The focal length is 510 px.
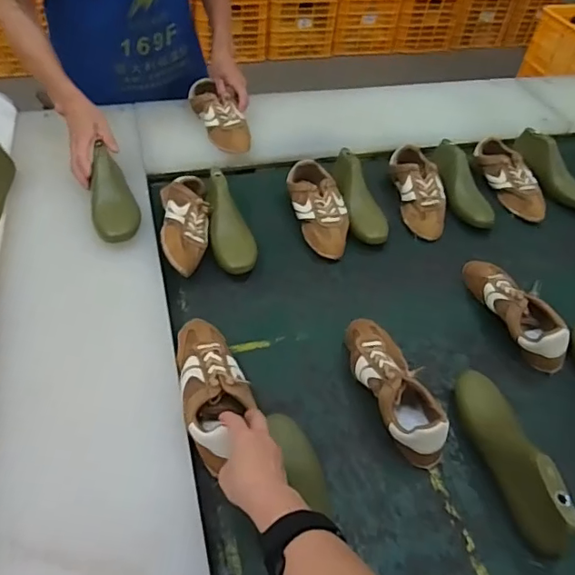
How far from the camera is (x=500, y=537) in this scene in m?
0.634

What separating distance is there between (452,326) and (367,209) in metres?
0.266

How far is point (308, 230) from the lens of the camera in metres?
0.942

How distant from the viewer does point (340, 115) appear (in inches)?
43.48

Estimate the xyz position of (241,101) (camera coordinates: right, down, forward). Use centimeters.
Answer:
(-10.1, -40.7, 109.7)

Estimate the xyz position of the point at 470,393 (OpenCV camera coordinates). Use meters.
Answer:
(0.254, 0.147, 0.730)

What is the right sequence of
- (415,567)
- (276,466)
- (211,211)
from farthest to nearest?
(211,211) → (415,567) → (276,466)

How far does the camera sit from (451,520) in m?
0.644

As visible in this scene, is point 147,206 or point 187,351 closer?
point 187,351

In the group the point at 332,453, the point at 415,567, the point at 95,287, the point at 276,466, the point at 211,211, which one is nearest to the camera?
the point at 276,466

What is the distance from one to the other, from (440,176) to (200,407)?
0.682 metres

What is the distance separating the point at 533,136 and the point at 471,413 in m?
0.724

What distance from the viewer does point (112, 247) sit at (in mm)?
837

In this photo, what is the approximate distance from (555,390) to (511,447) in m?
0.183

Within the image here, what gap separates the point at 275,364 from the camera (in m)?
0.765

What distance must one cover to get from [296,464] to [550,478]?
0.289m

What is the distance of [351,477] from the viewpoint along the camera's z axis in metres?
0.669

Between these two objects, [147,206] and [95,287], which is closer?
[95,287]

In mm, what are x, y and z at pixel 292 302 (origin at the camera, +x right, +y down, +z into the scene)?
(7, 23, 852)

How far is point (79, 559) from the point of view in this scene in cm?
53.9

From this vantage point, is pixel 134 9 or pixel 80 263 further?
pixel 134 9

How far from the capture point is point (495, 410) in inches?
27.24

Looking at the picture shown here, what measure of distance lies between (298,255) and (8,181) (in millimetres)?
535
